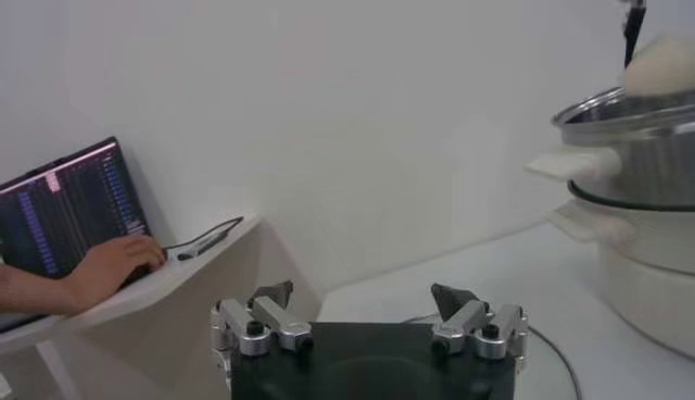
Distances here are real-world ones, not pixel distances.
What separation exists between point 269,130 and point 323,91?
12.8cm

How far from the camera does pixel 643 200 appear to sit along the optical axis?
0.916 feet

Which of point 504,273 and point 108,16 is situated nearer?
point 504,273

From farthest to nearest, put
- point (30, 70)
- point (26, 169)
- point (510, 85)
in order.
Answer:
point (26, 169)
point (30, 70)
point (510, 85)

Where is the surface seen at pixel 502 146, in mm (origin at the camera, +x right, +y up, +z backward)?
(277, 100, -644)

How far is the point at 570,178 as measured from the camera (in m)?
0.292

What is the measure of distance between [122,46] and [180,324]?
60.1 cm

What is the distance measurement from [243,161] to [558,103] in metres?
0.590

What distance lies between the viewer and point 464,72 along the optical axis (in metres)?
0.625

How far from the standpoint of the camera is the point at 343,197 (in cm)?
70.4

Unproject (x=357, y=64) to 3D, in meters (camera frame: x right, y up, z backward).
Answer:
(0.015, 0.246, -0.644)

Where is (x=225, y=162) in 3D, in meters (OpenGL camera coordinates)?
(-0.249, 0.078, -0.718)

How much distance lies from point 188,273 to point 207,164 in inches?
11.87

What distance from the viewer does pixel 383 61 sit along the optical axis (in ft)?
2.090

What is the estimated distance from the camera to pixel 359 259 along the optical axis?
730mm

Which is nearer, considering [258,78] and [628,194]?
[628,194]

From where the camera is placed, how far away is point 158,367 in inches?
33.72

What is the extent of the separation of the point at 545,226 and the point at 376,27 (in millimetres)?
465

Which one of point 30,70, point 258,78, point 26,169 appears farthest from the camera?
point 26,169

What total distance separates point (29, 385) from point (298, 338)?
1.129m

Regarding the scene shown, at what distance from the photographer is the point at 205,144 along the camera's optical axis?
714 mm

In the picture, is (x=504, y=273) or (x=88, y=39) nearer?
(x=504, y=273)

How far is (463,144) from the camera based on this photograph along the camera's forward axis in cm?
65.3
